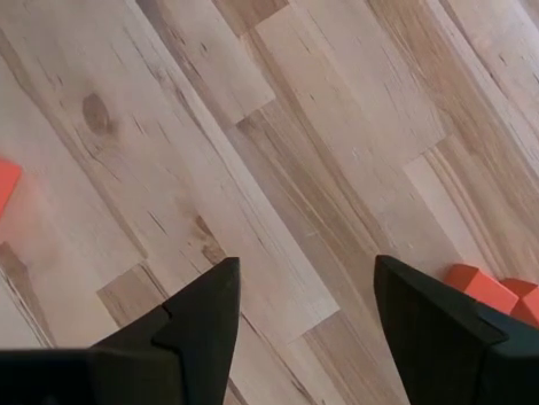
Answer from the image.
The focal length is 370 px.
[request] Find how much the cube at (536, 311) is above or below the end effector axis, per the wrist camera.
A) 0.083 m down
B) 0.083 m up
[reply] A
[request] Along the gripper's pointing direction, would the cube at (536, 311) lie beyond a 0.06 m advance?
A) Yes
B) No
[reply] A
[request] Is the cube at (536, 311) left or right of the robot hand?
A) left
B) right
[reply] B
